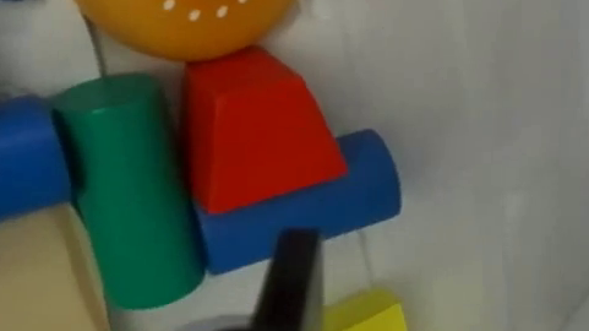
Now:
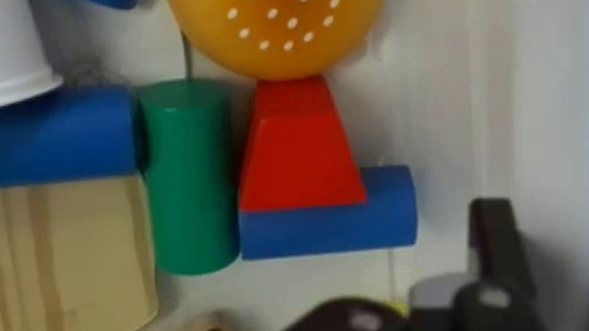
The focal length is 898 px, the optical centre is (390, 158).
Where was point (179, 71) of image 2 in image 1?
[91, 71]
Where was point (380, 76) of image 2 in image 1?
[322, 37]
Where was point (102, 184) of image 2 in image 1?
[26, 223]
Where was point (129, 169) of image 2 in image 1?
[57, 196]
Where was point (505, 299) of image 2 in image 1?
on the gripper
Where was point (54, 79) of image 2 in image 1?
out of view
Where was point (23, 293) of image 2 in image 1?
out of view
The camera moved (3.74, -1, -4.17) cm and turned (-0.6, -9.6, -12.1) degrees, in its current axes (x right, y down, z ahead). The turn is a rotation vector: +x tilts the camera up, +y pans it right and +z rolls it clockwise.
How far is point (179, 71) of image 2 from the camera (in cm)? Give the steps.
Same point in image 1: (91, 71)
Lens distortion: small
Corrected for the turn = (91, 71) rotated by (0.6, 9.6, 12.1) degrees = (274, 22)
Parallax in x = 274 - 179 = 95 px
Pixels from centre = 274 - 390 = -116 px
Depth = (focal length * move right - pixels from centre * move ahead) / parallax = (898 * 3.74 - (-116) * (-4.17)) / 95 = (3358.52 - 483.72) / 95 = 2874.8 / 95 = 30.3 cm
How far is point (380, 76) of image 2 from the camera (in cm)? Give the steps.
Same point in image 1: (322, 37)
Lens distortion: small
Corrected for the turn = (322, 37) rotated by (0.6, 9.6, 12.1) degrees = (500, 31)
Parallax in x = 500 - 380 = 120 px
Pixels from centre = 500 - 390 = 110 px
Depth = (focal length * move right - pixels from centre * move ahead) / parallax = (898 * 3.74 - 110 * (-4.17)) / 120 = (3358.52 - (-458.7)) / 120 = 3817.22 / 120 = 31.8 cm
